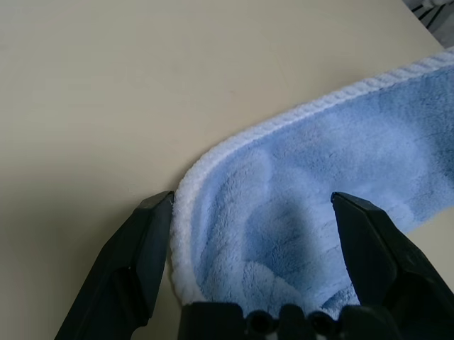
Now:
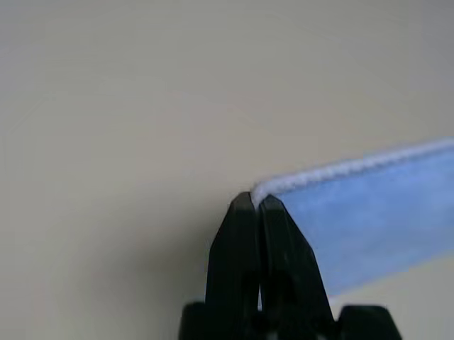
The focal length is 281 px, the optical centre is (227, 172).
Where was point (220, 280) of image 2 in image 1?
on the gripper
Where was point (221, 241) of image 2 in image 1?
on the gripper
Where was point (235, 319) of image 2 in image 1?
on the gripper
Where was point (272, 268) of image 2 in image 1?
on the gripper
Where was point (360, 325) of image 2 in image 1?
on the gripper
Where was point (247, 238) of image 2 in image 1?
on the gripper
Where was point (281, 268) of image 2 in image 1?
on the gripper
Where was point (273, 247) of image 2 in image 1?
on the gripper
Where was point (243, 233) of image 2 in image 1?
on the gripper
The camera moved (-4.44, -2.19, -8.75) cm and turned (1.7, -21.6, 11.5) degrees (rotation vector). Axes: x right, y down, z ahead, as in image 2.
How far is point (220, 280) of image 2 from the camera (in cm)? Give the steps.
Match in image 1: it moves with the camera, so can't triangulate
Depth by eye ~ 7.2 cm
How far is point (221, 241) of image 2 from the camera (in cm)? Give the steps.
Match in image 1: it moves with the camera, so can't triangulate
Depth by eye ~ 8.3 cm
